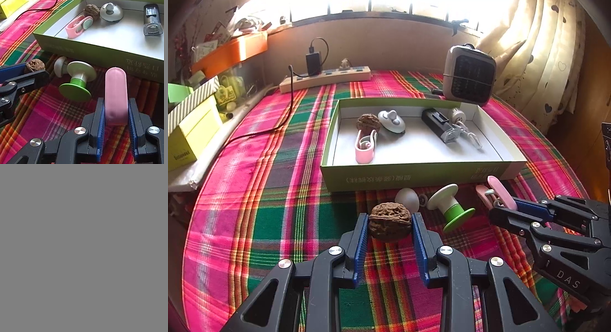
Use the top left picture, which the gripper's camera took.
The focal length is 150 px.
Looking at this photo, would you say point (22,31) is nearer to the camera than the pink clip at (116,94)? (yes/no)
No
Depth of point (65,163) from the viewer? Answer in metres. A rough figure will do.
Approximately 0.06 metres
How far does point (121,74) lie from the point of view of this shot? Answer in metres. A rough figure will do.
Approximately 0.12 metres
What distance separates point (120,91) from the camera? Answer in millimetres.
Approximately 111 millimetres
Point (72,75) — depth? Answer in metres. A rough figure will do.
Approximately 0.16 metres
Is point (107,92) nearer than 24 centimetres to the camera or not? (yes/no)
Yes
